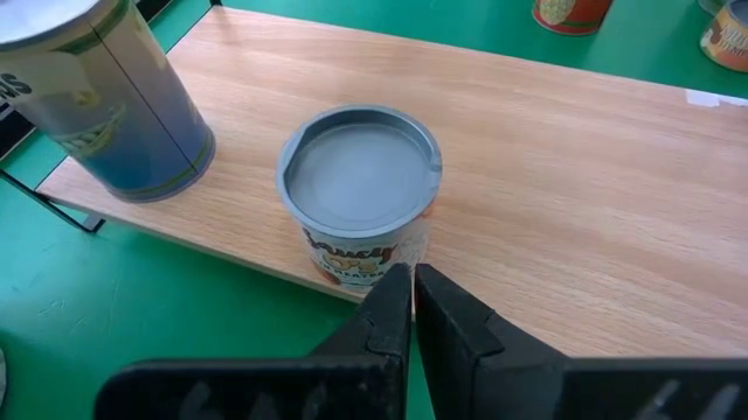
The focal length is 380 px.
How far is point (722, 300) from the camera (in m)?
0.168
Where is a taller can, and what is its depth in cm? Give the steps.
Location: (111, 99)
Edges: (37, 127), (163, 52)
Apparent size = sqrt((163 - 37)**2 + (127 - 52)**2) = 147 px
Real size ~ 6.1 cm
Depth = focal length * real size / apparent size = 380 * 6.1 / 147 = 15.8 cm
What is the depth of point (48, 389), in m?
0.198
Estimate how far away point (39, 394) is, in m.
0.197
